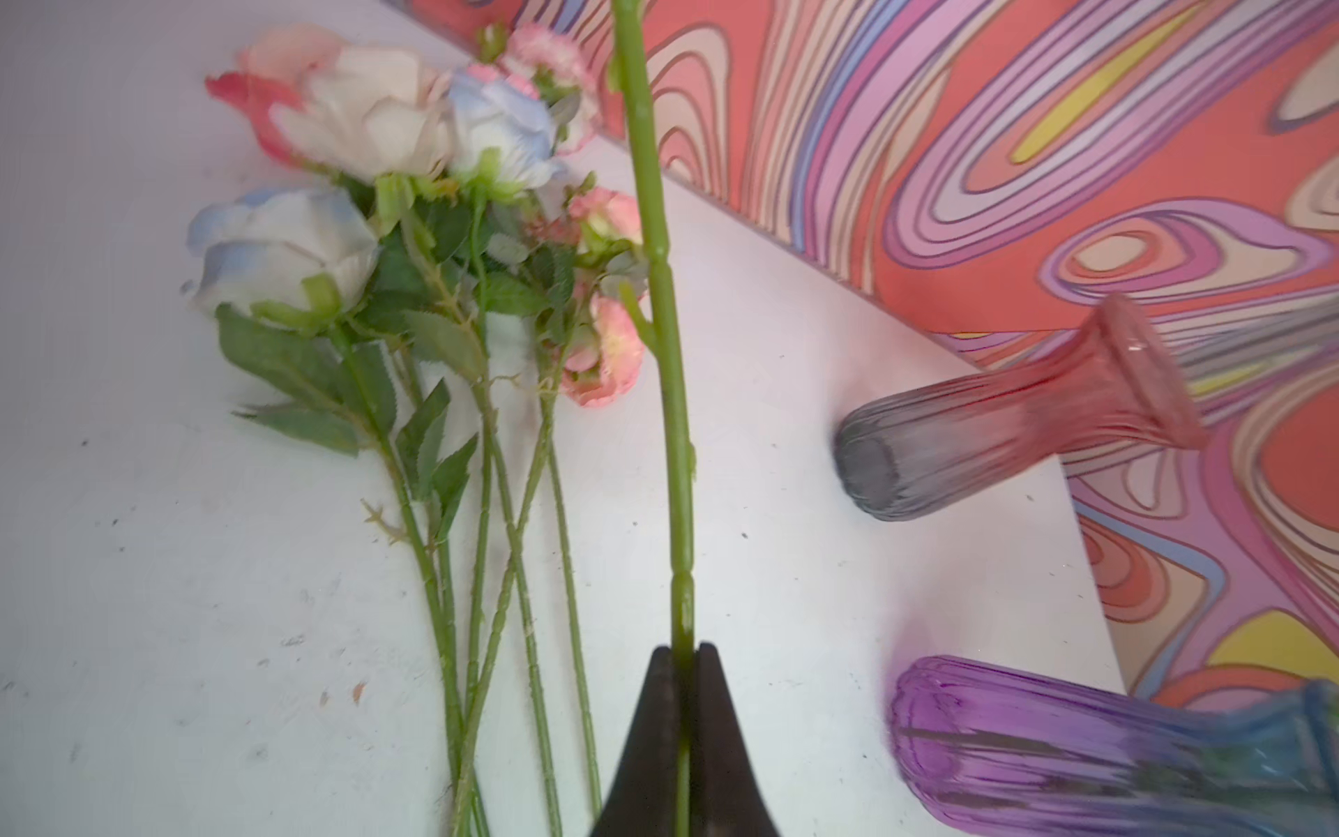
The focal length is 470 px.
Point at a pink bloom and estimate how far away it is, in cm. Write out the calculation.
Position in the image: (593, 388)
Edges: (587, 406), (626, 310)
Size in the image = sqrt((626 - 587)^2 + (406 - 310)^2) = 104 px
True size: about 6.4 cm
Distance from the camera = focal length * true size / size in the image = 470 * 6.4 / 104 = 28.9 cm
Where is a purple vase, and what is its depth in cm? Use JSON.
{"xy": [1025, 754], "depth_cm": 29.2}
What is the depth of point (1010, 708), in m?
0.307
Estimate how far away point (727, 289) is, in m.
0.437
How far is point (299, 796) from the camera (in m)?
0.192
